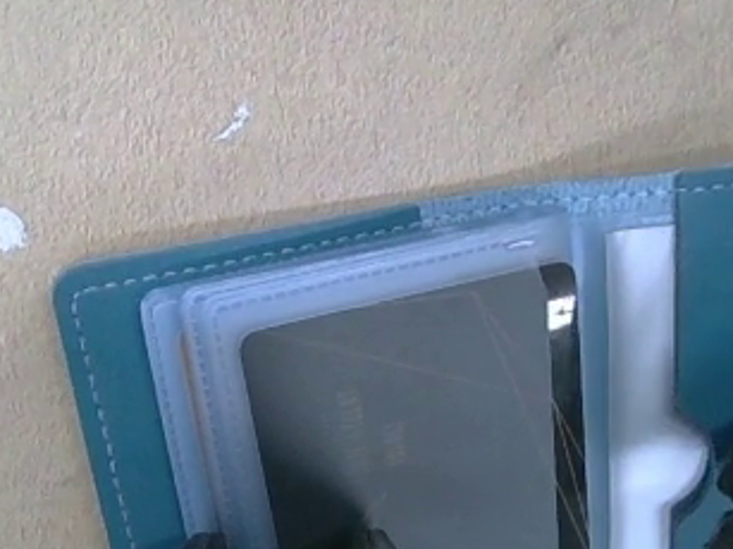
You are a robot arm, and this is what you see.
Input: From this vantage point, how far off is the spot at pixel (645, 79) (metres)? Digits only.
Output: 0.162
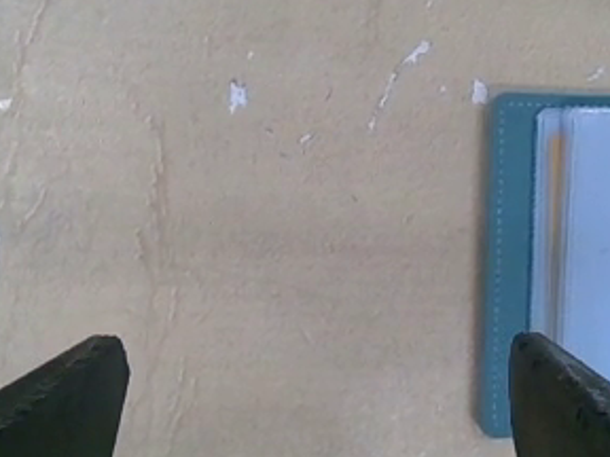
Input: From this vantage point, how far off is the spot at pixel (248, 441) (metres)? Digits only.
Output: 0.248
